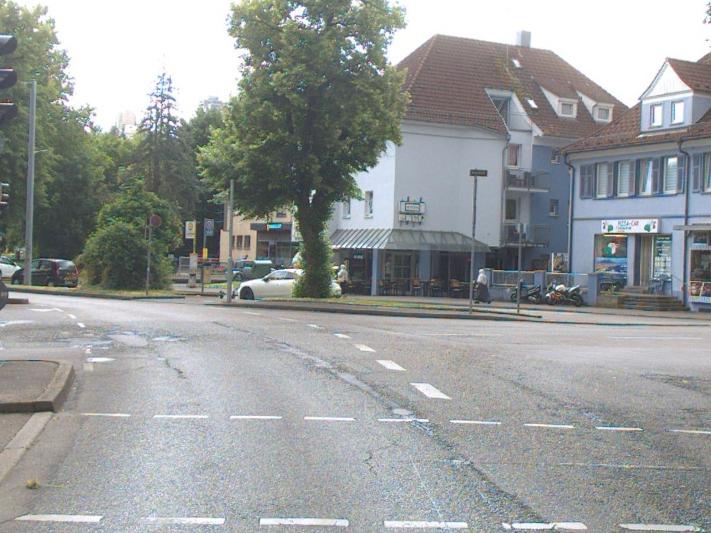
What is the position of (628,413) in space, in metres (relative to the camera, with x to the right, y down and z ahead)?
(2.88, 1.48, 11.38)

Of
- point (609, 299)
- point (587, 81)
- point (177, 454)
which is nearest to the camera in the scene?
point (177, 454)

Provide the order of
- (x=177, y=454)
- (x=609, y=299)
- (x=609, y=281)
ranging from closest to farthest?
(x=177, y=454), (x=609, y=299), (x=609, y=281)

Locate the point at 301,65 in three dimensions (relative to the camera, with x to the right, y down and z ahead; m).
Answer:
(-1.65, -5.90, 33.43)

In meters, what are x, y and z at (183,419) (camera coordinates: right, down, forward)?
(-1.59, 1.34, 10.08)

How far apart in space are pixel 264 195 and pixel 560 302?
17.1 metres

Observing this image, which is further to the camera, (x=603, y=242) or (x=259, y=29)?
(x=603, y=242)

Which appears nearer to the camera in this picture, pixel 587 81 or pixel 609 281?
pixel 609 281

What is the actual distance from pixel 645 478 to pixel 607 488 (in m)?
0.50

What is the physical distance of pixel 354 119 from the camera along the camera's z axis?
35.7 meters

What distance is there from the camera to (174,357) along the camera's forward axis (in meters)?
16.4

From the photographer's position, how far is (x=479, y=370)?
15759mm

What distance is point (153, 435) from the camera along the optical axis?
903cm

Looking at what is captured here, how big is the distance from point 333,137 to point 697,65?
21.3 m

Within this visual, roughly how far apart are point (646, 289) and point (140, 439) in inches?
1689

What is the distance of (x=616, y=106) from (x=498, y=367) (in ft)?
171

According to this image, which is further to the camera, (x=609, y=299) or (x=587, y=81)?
(x=587, y=81)

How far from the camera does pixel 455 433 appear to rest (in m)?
9.58

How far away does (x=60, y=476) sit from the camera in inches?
291

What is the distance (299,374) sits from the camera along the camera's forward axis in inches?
560

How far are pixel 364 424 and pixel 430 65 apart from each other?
52.6m

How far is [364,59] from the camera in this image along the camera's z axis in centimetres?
3442

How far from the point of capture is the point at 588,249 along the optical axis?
5355cm
